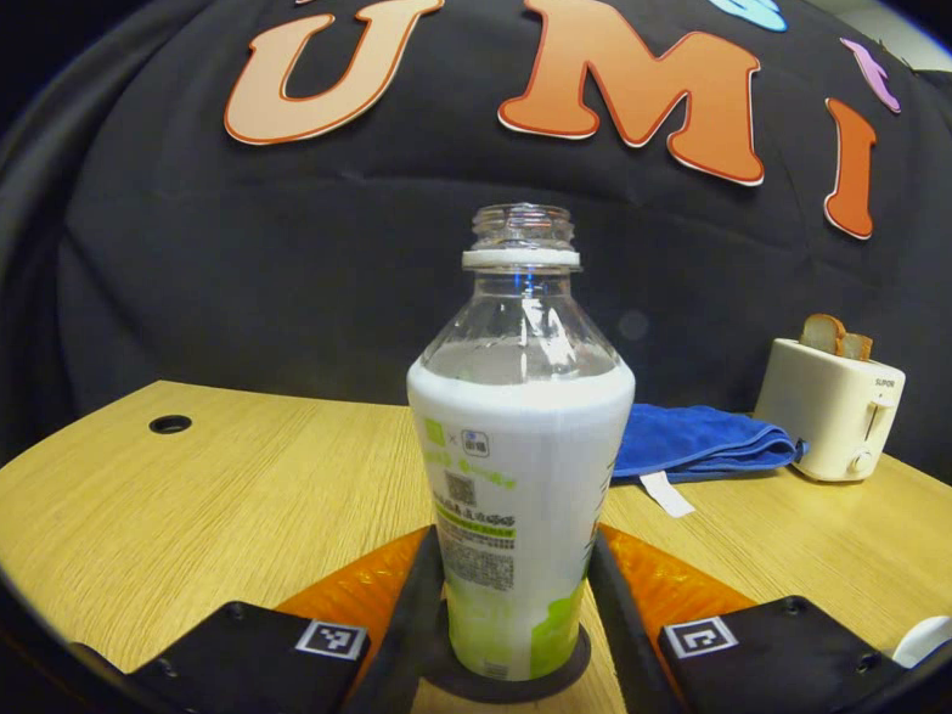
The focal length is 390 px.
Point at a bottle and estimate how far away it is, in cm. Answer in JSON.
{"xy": [519, 375], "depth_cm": 8.3}
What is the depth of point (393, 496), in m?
0.272
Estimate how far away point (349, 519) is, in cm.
23.5
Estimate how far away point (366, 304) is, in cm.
41.7
